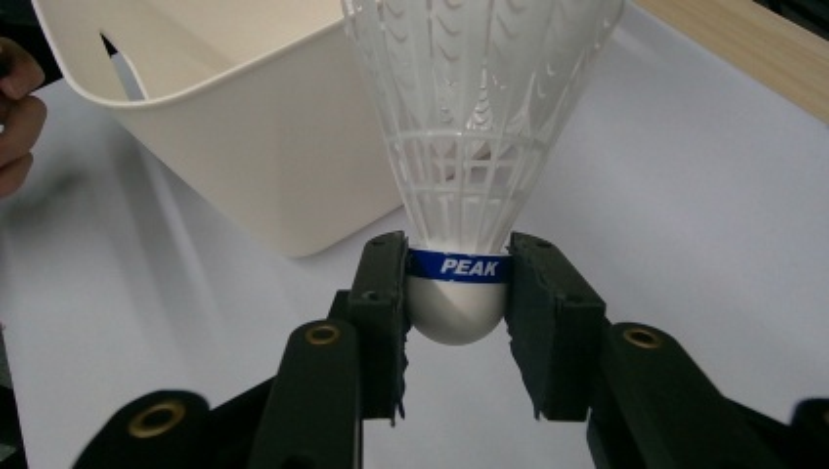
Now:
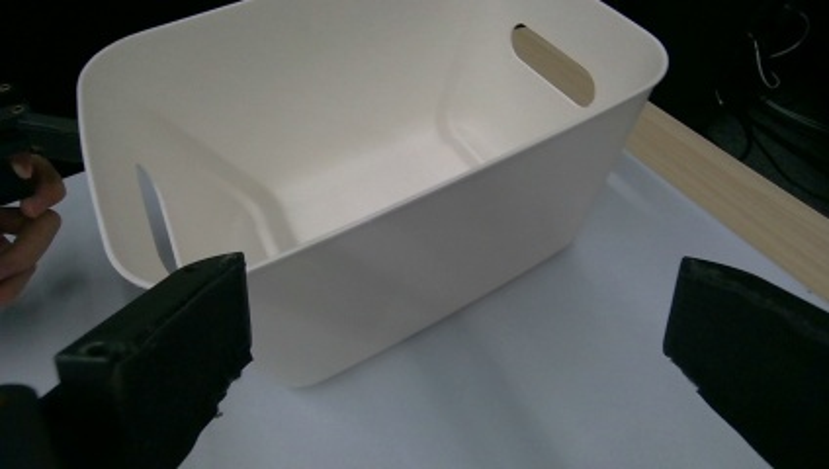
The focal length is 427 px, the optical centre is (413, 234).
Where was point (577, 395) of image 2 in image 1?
[578, 243]
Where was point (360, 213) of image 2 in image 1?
hidden
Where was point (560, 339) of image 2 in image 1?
[560, 192]
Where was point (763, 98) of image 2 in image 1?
out of view
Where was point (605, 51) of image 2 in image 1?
out of view
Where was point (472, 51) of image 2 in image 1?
out of view
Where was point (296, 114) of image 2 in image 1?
out of view
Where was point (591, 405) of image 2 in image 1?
[592, 251]
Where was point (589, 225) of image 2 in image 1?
[592, 81]
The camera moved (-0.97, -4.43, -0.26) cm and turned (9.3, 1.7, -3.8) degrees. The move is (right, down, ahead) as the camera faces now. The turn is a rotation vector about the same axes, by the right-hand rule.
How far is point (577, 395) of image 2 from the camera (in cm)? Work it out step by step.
Same point in image 1: (578, 243)
Lens distortion: small
Without the rotation = (578, 243) rotated by (-9.3, -1.7, 3.8) degrees = (563, 323)
Shift in y = 323 - 395 = -72 px
Pixels from centre = 323 - 234 = 89 px
Depth = (focal length × move down - pixels from centre × move ahead) / shift = (427 × (-4.43) - 89 × (-0.26)) / (-72) = (-1891.61 - (-23.14)) / (-72) = -1868.47 / (-72) = 26.0 cm
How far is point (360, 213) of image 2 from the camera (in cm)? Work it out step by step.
Same point in image 1: hidden, so can't triangulate
Depth by eye ≈ 33.7 cm
